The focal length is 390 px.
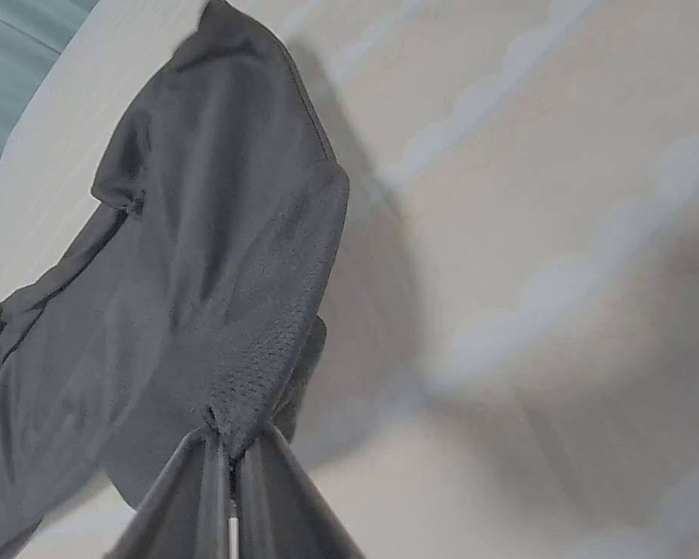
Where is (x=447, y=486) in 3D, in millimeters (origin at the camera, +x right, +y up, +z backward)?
(34, -67, -127)

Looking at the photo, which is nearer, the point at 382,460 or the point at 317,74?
the point at 382,460

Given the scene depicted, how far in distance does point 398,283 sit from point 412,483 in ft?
0.231

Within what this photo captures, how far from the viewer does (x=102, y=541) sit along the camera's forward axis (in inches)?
7.42

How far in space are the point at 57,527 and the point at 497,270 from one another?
32.2cm

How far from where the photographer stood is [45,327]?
0.300 metres

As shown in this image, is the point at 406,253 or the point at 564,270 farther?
the point at 406,253

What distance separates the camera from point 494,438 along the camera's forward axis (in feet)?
0.408

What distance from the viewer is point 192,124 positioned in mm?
204

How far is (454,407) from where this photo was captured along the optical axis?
0.436 ft

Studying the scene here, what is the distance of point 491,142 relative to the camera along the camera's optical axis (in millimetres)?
148

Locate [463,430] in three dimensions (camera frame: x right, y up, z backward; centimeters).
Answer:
(3.8, -4.8, -13.0)

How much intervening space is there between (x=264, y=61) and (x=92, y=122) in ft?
1.216

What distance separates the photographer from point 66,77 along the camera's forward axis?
675mm

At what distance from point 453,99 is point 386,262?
2.94 inches

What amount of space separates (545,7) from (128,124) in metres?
0.248

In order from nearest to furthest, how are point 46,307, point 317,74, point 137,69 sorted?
point 317,74 → point 46,307 → point 137,69

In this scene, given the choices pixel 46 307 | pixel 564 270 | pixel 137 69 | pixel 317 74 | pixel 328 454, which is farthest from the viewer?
pixel 137 69

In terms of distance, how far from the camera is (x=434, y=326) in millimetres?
143

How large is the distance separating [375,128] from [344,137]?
16 millimetres

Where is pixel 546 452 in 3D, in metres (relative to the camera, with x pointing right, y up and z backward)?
(0.061, -0.052, -0.116)

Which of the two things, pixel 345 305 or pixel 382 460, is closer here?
pixel 382 460

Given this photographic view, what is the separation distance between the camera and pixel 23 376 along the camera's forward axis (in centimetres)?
30.2
